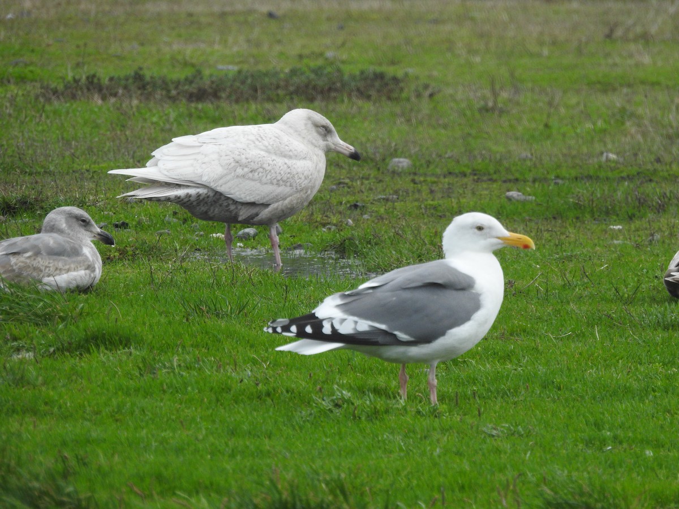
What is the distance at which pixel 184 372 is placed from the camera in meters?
10.9

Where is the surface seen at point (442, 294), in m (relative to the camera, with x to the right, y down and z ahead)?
(0.65, 0.26, 10.15)

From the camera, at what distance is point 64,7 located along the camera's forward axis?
173 feet

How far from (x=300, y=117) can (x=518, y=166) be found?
31.9 ft

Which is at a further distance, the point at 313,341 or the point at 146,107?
the point at 146,107

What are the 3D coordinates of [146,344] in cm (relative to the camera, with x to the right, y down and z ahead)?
(-145, 68, 1194)

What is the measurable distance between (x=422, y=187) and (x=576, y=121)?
771cm

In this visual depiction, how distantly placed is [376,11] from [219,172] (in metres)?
41.1

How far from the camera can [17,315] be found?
12273mm

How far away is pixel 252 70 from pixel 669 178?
14788 millimetres

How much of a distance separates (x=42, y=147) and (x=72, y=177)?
96.9 inches

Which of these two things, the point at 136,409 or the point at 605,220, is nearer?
the point at 136,409

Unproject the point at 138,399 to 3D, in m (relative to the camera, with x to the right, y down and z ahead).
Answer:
(-1.29, 0.93, 10.17)

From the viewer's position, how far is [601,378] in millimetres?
11484

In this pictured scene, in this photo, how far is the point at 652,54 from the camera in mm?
43375

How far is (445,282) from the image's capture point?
10.1 meters

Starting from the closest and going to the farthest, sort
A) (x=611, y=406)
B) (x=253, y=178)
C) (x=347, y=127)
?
1. (x=611, y=406)
2. (x=253, y=178)
3. (x=347, y=127)

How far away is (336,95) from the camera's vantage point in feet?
113

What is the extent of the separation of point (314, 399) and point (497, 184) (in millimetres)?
15778

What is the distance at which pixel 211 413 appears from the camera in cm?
992

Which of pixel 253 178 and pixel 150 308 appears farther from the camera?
pixel 253 178

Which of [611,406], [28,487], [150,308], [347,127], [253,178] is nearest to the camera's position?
[28,487]

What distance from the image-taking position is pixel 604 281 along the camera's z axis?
651 inches
